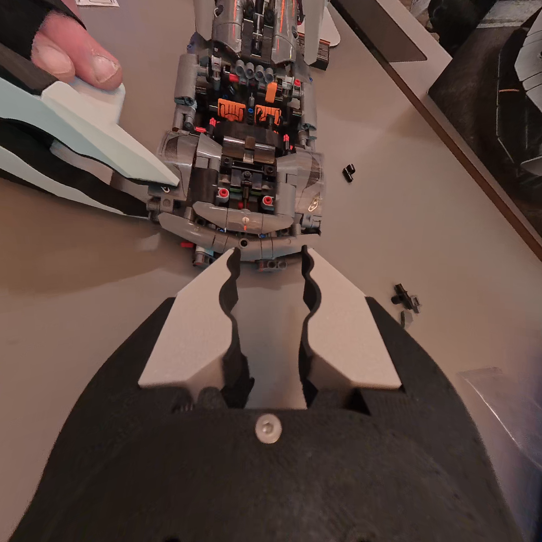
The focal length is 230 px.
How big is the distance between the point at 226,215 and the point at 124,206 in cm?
7.7

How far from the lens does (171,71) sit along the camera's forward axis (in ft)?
0.813

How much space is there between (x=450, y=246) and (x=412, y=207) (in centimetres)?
5.6

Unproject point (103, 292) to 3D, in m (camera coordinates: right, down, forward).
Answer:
(-0.116, 0.015, 0.157)

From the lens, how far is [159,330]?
0.253ft

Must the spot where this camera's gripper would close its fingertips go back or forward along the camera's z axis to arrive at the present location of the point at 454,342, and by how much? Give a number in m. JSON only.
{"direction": "forward", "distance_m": 0.047}

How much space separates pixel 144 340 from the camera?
0.240 ft

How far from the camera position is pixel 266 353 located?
165 millimetres

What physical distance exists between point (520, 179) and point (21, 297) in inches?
19.62

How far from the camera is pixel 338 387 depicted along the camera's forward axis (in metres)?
0.065

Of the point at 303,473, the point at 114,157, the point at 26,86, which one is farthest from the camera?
the point at 114,157

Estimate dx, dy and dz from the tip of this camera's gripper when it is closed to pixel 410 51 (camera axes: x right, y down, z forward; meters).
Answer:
(0.231, -0.349, 0.225)

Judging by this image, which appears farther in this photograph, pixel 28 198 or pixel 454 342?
pixel 454 342

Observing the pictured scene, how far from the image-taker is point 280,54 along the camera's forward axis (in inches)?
7.09

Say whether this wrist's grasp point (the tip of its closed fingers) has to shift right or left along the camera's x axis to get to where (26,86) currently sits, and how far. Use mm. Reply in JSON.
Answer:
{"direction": "left", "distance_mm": 103}

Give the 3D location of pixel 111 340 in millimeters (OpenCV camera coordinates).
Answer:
(-104, 45, 148)

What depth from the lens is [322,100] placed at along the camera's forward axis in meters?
0.284

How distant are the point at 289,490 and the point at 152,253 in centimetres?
17.1

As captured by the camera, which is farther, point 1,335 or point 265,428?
point 1,335

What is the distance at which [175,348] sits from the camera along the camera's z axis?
71 mm

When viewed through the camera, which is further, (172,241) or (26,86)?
(172,241)

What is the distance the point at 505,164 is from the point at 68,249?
0.470m

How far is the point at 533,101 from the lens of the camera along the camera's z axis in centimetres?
24.9

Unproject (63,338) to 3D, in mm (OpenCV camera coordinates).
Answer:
(-130, 42, 143)

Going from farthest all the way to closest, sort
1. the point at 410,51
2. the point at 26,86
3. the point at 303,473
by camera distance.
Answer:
the point at 410,51
the point at 26,86
the point at 303,473

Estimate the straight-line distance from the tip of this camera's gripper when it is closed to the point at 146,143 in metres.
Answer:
0.163

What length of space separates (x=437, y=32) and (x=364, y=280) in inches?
79.91
